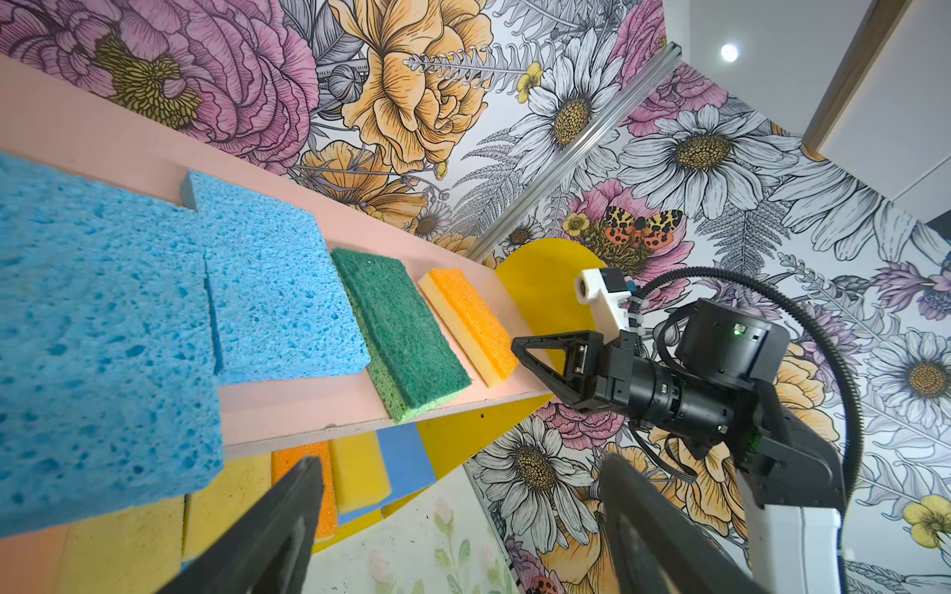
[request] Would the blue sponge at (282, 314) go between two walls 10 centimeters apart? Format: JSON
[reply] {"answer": true}
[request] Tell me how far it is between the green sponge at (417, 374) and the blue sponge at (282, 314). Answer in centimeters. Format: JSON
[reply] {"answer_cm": 8.2}
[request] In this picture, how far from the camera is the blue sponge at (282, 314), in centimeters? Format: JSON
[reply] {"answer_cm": 16.9}
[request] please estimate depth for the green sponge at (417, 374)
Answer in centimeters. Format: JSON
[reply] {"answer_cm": 20.7}
